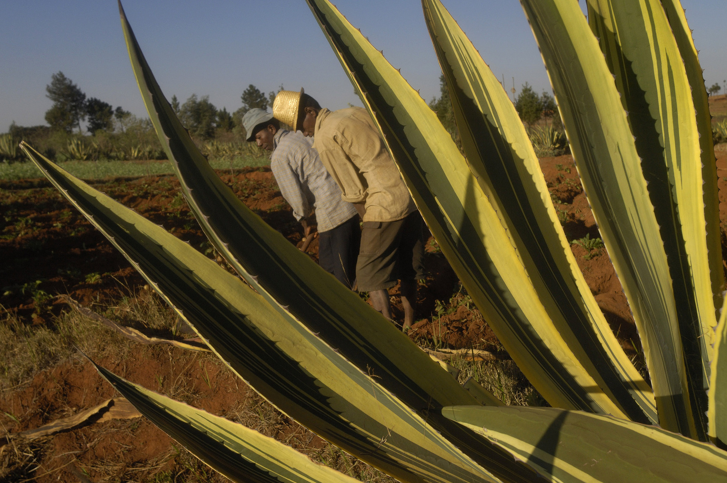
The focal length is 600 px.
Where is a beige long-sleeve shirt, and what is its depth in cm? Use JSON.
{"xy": [361, 164], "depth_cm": 321.9}
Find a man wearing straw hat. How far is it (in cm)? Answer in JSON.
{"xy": [366, 193], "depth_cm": 329.9}
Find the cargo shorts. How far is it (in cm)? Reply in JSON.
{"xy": [390, 252], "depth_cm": 335.7}
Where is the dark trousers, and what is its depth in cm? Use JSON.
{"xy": [341, 250], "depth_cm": 371.6}
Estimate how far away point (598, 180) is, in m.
1.368
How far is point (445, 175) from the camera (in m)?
1.489
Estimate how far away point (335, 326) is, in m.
1.443
